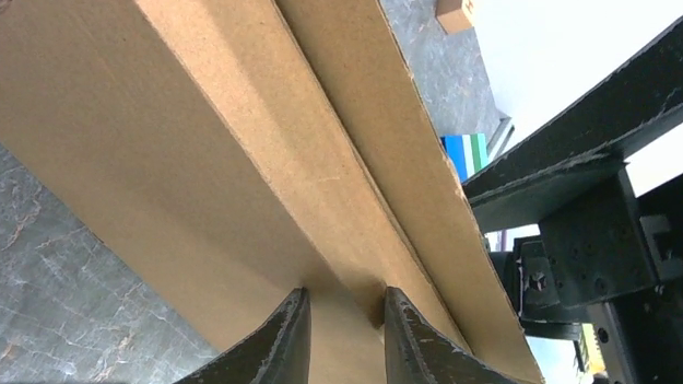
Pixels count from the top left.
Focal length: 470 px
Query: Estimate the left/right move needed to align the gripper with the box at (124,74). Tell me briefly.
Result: 49 millimetres to the left or so.
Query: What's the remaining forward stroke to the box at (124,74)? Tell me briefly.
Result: Still 15 millimetres.
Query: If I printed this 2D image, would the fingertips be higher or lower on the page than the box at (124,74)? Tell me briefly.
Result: The fingertips are lower in the 2D image.
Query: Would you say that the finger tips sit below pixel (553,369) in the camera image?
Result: No.
